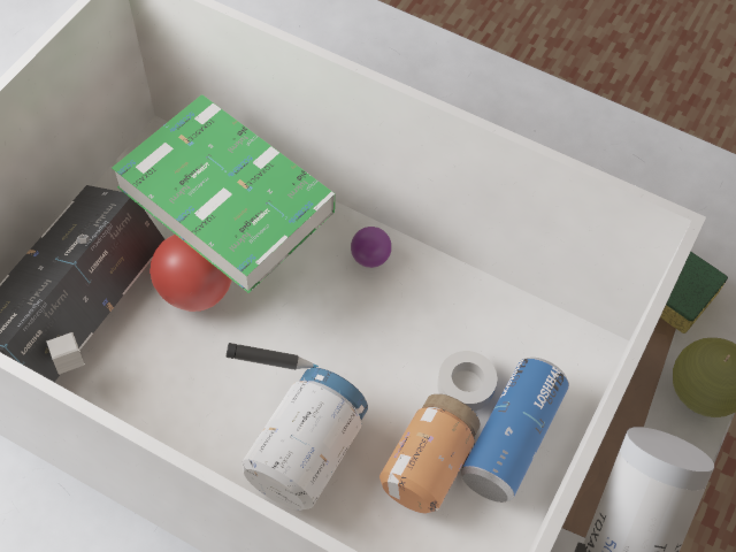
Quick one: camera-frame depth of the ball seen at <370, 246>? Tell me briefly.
Roughly 1.060 m from the viewpoint.
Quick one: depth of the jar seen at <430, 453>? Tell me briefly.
Roughly 0.924 m from the viewpoint.
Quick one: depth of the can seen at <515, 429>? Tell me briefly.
Roughly 0.946 m from the viewpoint.
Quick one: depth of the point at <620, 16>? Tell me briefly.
Roughly 2.442 m from the viewpoint.
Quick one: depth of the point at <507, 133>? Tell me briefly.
Roughly 0.914 m from the viewpoint.
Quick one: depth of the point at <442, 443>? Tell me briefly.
Roughly 0.931 m from the viewpoint.
